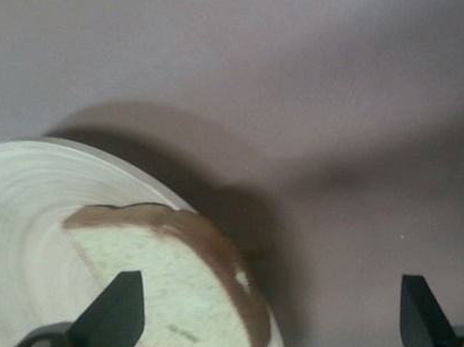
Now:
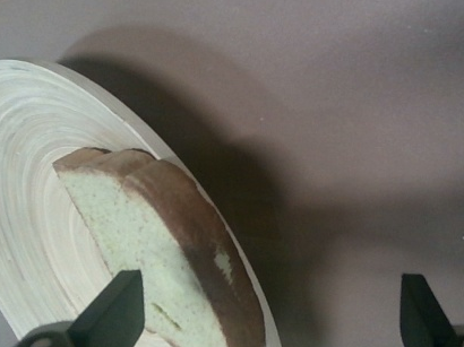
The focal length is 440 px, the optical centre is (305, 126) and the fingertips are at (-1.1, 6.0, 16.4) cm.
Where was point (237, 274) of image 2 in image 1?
[251, 285]
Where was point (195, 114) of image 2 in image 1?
[187, 168]
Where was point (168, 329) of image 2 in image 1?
[183, 345]
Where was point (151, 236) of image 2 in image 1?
[180, 269]
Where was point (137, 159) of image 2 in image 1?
[160, 211]
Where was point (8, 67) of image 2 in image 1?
[21, 146]
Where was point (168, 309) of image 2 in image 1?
[186, 326]
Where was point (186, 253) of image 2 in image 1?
[216, 275]
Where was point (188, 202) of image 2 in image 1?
[212, 239]
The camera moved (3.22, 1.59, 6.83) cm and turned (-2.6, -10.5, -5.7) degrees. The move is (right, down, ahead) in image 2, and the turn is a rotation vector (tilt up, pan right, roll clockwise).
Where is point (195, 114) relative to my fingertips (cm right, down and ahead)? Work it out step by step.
Same point in image 1: (187, 168)
Lens distortion: small
Corrected for the turn = (187, 168) rotated by (2.6, 10.5, 5.7) degrees = (268, 139)
Disparity in x = 268 - 195 = 73 px
Pixels from centre = 268 - 305 = -37 px
Depth = (focal length * move right - pixels from centre * move ahead) / disparity = (440 * 3.22 - (-37) * 6.83) / 73 = (1416.8 - (-252.71)) / 73 = 1669.51 / 73 = 22.9 cm
Right of the camera = (x - centre x) * depth / focal length = (195 - 305) * 22.9 / 440 = -5.7 cm
Down from the camera = (y - centre y) * depth / focal length = (114 - 126) * 22.9 / 440 = -0.6 cm
Offset = (right, down, depth) - fingertips = (-5.7, -0.6, 22.9) - (-1.1, 6.0, 16.4) = (-4.6, -6.6, 6.5) cm
Between the fingers? no
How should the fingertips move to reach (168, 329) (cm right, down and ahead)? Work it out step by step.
Same point in image 1: (183, 345)
Lens distortion: small
Corrected for the turn = (183, 345) rotated by (2.6, 10.5, 5.7) degrees = (249, 305)
Disparity in x = 249 - 168 = 81 px
Pixels from centre = 249 - 305 = -56 px
Depth = (focal length * move right - pixels from centre * move ahead) / disparity = (440 * 3.22 - (-56) * 6.83) / 81 = (1416.8 - (-382.48)) / 81 = 1799.28 / 81 = 22.2 cm
Right of the camera ~ -7.0 cm
Down from the camera ~ 10.4 cm
Offset = (right, down, depth) - fingertips = (-7.0, 10.4, 22.2) - (-1.1, 6.0, 16.4) = (-5.9, 4.4, 5.8) cm
Between the fingers? no
